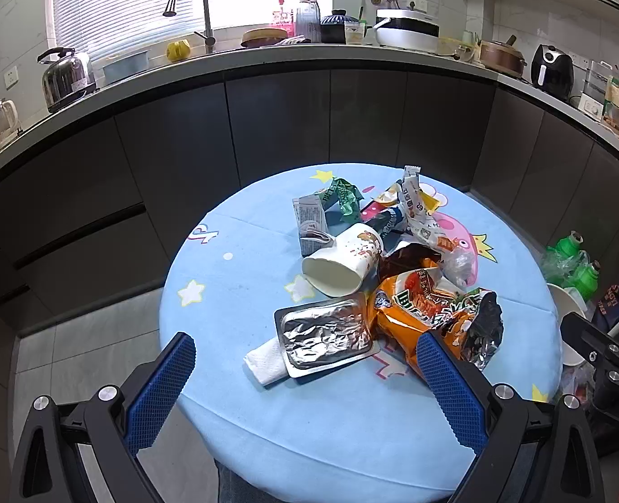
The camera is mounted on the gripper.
**Question:** What depth does the camera see point [140, 294] at?
**Answer:** ~101 cm

**Question:** What depth does the camera see point [332, 436] at?
**Answer:** ~20 cm

**Question:** What depth does the camera see point [468, 194] at?
**Answer:** ~151 cm

**Question:** What depth does the camera see point [423, 259] at?
**Answer:** ~31 cm

**Question:** What depth does the camera see point [159, 121] at?
**Answer:** ~64 cm

**Question:** What depth does the camera see point [283, 95] at?
**Answer:** ~76 cm

**Question:** What's the range from the camera to point [345, 25]?
**Answer:** ~78 cm

